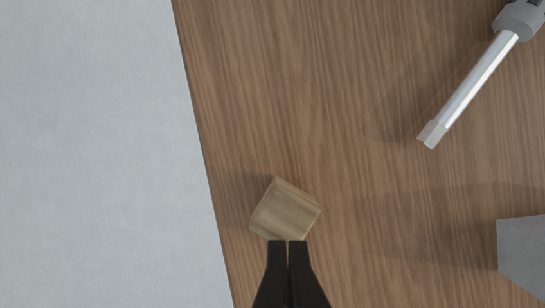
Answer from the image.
Q: If I'm looking through this camera, how far away is the spot at (x=340, y=265) (centimeters)?
A: 14
Q: distance the spot at (x=340, y=265) and the block at pixel (x=284, y=213)
Answer in centimeters.
A: 5
Q: What's the distance from my viewpoint to the screwdriver at pixel (x=507, y=33) (centimeters)?
A: 12
Q: When you look at this photo, can you tell me which of the two, the block at pixel (x=284, y=213) or the spot at (x=231, y=287), is positioned farther away from the camera that took it?
A: spot at (x=231, y=287)
Q: From the screwdriver at pixel (x=507, y=33), how far is the spot at (x=453, y=43) (centimeters)?
A: 2
Q: Taking 8 cm as the threshold, is the spot at (x=504, y=126) beyond it from the camera?
A: Yes
